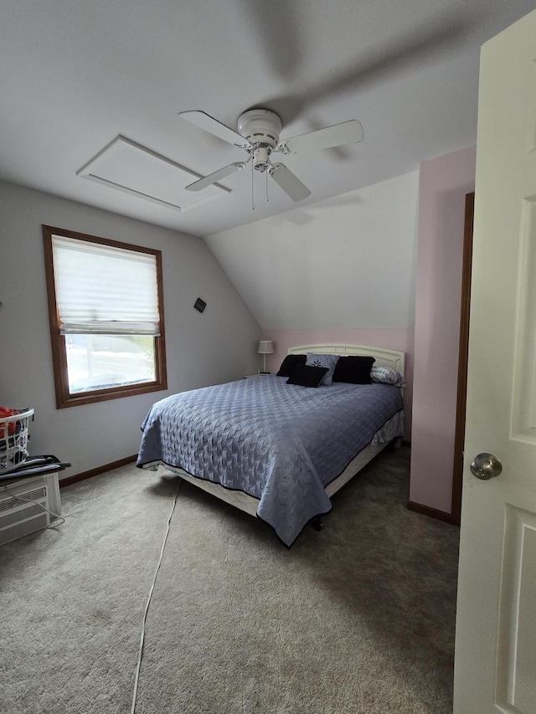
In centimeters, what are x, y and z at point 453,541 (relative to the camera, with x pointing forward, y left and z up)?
(195, -119, -119)

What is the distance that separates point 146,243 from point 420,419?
3.19m

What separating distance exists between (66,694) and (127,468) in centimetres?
208

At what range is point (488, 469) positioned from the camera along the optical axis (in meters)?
0.86

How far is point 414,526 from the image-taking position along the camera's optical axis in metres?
2.12

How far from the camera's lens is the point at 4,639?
1.37 meters

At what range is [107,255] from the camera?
3.04 metres

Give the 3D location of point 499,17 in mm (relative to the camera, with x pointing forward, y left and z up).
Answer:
(1170, -895, 1311)

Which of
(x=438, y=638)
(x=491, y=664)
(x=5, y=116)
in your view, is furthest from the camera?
(x=5, y=116)

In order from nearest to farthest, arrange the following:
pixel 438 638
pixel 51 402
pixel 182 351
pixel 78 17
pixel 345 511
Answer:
pixel 78 17, pixel 438 638, pixel 345 511, pixel 51 402, pixel 182 351

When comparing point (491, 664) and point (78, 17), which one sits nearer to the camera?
point (491, 664)

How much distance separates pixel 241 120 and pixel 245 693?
263cm

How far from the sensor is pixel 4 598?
1.57 m

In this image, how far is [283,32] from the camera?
1.21 m

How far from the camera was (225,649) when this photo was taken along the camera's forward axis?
130 centimetres

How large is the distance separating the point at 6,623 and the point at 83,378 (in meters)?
1.92

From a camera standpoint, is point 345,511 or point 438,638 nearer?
point 438,638

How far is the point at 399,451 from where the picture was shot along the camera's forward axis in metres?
3.35

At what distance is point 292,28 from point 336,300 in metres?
2.72

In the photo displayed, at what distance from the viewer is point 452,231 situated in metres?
2.04

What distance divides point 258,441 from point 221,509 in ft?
2.66

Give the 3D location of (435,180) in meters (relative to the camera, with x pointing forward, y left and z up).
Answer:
(2.09, -1.16, 1.22)
